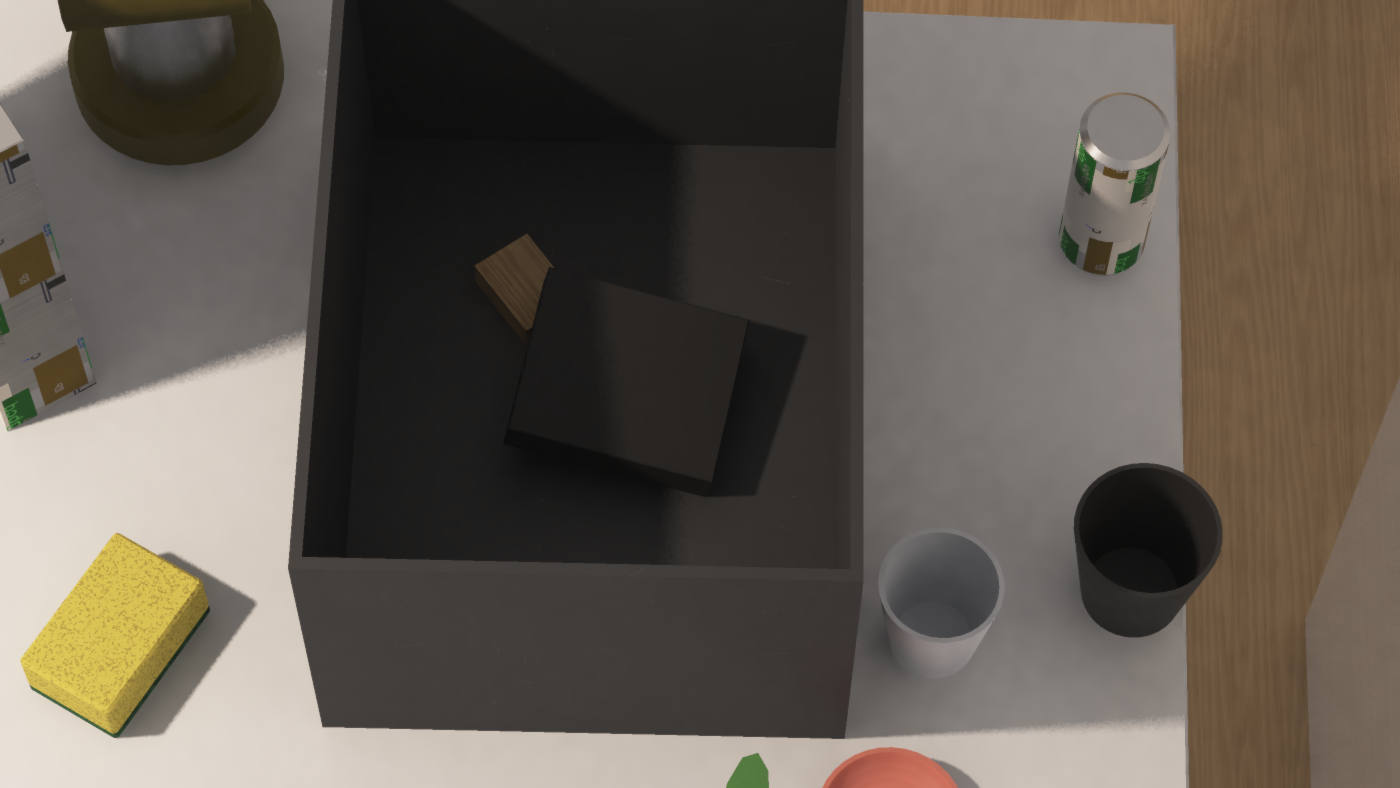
the can near (1113,183) depth value: 2.15 meters.
camera-to-sponge near (115,635) distance: 2.09 meters.
depth reading for the block near (515,282): 2.22 meters.
the cup near (1143,546) depth from viewpoint: 2.16 meters.
sensor-to-point at (1104,541) distance: 2.15 meters.
camera-to-point at (268,552) distance: 2.16 meters.
